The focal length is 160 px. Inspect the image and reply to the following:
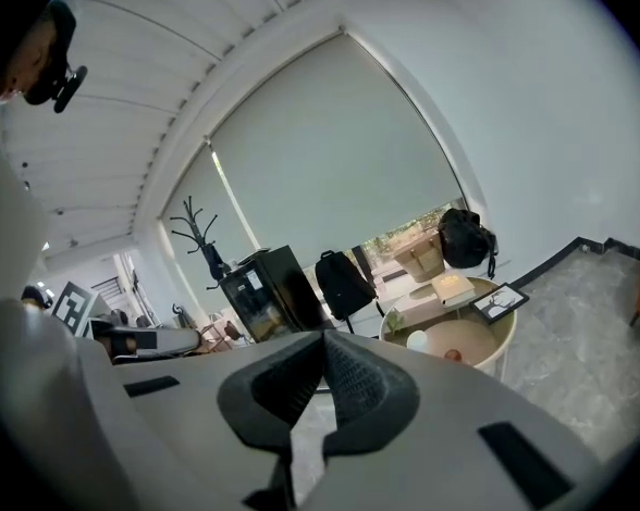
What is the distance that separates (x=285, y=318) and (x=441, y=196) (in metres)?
1.389

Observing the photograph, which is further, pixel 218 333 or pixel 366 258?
pixel 218 333

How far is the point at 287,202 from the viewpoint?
1423mm

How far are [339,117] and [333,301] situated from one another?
4.840ft

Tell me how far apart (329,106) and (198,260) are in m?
2.475

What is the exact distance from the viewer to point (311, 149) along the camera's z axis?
122.8 cm

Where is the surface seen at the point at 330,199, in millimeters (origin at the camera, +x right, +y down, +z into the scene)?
(84, -459, 1301)

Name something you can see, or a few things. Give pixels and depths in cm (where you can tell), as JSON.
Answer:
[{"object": "table", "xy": [502, 337]}, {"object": "cup", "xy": [416, 341], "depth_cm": 47.7}]

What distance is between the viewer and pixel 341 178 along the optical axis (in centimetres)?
122.8

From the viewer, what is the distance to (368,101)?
0.983 m

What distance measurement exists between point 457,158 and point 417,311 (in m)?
1.056

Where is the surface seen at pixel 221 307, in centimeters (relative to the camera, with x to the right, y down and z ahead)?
(-143.8, 76.4, 216.4)

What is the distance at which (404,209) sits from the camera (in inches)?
45.17

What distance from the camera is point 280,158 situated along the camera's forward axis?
133.0cm

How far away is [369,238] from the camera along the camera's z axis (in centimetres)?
129.1

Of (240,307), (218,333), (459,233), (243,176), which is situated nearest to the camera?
(459,233)

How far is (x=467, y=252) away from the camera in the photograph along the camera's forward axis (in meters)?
0.822

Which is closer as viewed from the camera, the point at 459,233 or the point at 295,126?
the point at 459,233
